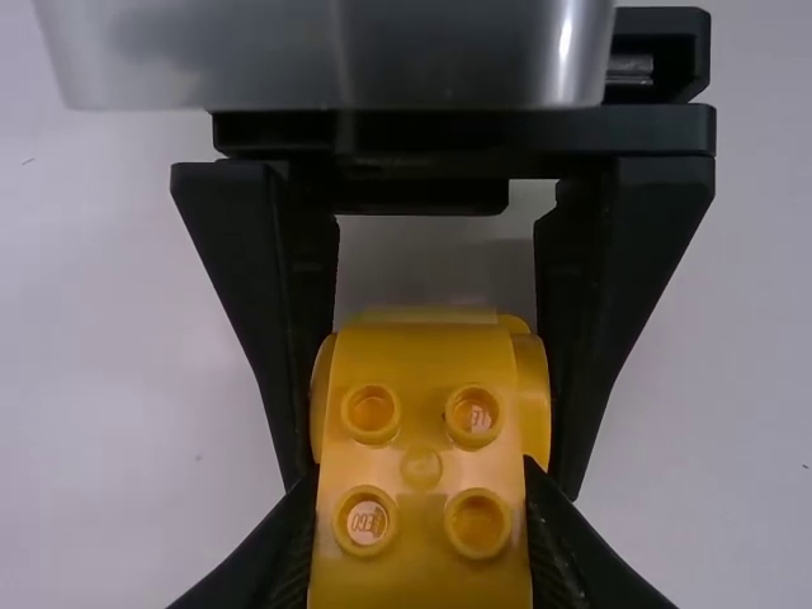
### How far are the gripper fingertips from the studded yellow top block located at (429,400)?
25 millimeters

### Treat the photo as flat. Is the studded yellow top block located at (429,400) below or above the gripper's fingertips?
above

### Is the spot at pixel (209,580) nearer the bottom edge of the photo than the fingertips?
yes

